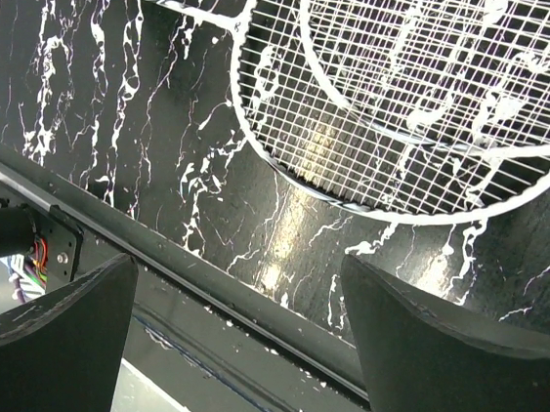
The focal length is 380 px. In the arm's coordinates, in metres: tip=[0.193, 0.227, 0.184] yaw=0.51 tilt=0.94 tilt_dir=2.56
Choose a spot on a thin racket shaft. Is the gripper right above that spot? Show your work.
Thin racket shaft: pixel (223, 21)
Going straight down, the gripper lands at: (358, 226)
Error right in the picture ≈ -0.105 m
Error up in the picture ≈ 0.168 m
Picture right, in the arm's axes = (cos(yaw), sin(yaw)) = (cos(0.51), sin(0.51)) = (0.873, 0.488)
Picture up, in the arm's axes = (-sin(yaw), cos(yaw)) = (-0.488, 0.873)
Move = error right × picture right + error up × picture up = -0.105 × (0.873, 0.488) + 0.168 × (-0.488, 0.873) = (-0.174, 0.095) m
Target = tip + move = (0.193, 0.227) + (-0.174, 0.095) = (0.019, 0.322) m
Length of the move = √((-0.174)² + 0.095²) = 0.198 m
Lined up (within 0.02 m)? 0.198 ≥ 0.02, so no
